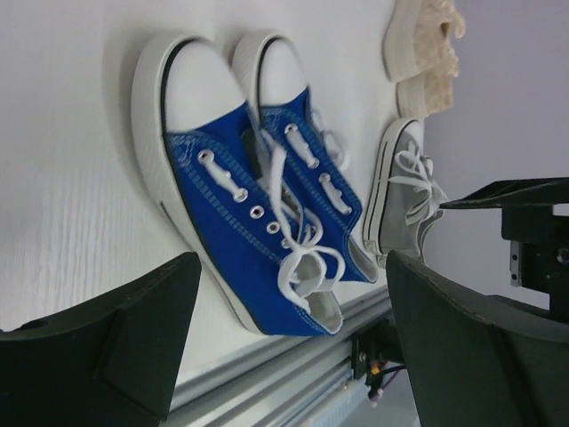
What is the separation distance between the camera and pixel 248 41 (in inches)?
10.90

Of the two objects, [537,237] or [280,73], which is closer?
[280,73]

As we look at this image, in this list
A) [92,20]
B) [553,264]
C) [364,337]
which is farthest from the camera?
[364,337]

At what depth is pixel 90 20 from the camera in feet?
0.648

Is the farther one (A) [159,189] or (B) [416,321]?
(A) [159,189]

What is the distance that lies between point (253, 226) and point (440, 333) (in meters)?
0.167

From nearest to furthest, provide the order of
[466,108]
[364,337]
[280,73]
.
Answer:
[280,73]
[364,337]
[466,108]

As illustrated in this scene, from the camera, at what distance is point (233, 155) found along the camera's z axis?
228 millimetres

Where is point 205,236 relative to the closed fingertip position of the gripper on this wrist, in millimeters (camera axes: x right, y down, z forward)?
(-58, -4, 90)

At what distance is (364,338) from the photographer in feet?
1.737

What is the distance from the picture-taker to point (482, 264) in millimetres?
769

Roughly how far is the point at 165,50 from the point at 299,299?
0.193 meters

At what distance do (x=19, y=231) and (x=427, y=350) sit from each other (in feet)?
0.638

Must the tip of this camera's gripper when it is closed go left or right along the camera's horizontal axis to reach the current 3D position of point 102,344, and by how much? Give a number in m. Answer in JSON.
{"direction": "left", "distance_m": 0.042}

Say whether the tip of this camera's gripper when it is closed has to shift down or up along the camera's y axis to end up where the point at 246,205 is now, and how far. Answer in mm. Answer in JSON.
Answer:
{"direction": "up", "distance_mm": 25}

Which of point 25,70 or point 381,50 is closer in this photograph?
point 25,70

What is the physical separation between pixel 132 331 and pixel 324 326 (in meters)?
0.221

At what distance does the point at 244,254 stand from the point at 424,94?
1.644ft

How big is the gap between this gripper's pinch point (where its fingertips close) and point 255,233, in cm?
10.0

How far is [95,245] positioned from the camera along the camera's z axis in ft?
0.674

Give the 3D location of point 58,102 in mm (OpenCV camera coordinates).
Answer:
(-125, -60, 186)

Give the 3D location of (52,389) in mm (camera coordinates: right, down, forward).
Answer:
(-42, 31, 62)

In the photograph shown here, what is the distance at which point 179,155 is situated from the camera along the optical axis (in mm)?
213

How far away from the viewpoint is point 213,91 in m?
0.221

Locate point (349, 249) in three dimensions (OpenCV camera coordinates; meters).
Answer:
(0.059, 0.034, 0.336)

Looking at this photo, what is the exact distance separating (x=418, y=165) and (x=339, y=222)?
0.289 metres

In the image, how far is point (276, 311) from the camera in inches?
11.01
